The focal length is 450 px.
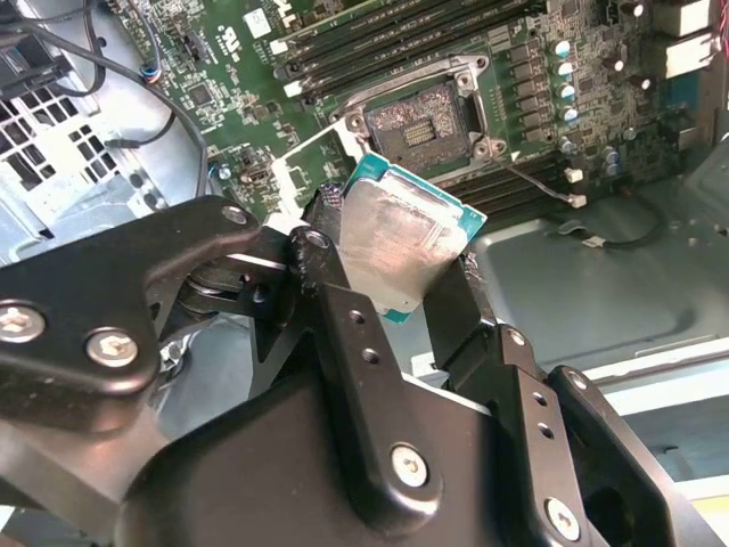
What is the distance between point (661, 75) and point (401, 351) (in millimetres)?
217

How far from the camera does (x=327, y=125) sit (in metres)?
0.293

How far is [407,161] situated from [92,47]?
199mm

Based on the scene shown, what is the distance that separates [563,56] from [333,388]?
26.7cm

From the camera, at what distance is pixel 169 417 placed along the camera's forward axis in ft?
1.022

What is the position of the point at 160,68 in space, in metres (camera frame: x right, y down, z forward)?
(-0.117, -0.117, 0.260)

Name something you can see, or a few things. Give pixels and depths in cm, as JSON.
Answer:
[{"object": "cpu cover", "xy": [309, 154], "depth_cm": 30.5}]

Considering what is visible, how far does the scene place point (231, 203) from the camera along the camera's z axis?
0.107m

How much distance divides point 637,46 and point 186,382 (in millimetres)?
370

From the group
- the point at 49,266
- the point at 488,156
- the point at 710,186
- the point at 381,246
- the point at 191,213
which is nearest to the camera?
the point at 49,266

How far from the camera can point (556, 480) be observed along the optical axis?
0.240 feet

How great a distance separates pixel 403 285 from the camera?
15.5 centimetres

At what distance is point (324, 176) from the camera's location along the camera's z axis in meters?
0.314

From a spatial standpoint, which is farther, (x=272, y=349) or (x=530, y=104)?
(x=530, y=104)

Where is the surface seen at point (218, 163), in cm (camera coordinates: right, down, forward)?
(-9.9, -7.4, 30.9)

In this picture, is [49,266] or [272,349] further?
[272,349]

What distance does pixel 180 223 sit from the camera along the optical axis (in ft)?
0.299

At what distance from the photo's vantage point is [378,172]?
136 millimetres
